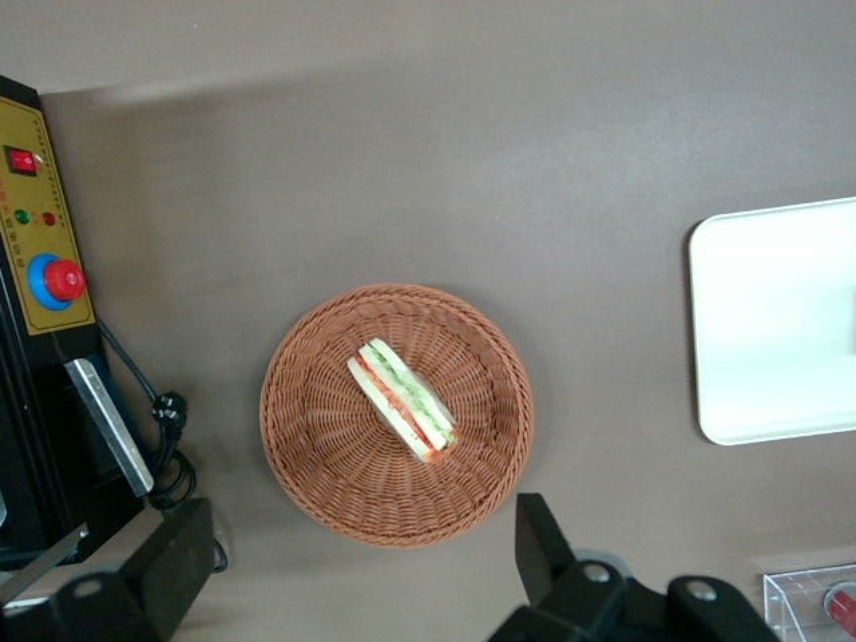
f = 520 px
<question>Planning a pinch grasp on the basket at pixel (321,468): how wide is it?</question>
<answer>11.3 inches.</answer>
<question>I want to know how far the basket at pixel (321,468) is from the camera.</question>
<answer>23.5 inches.</answer>
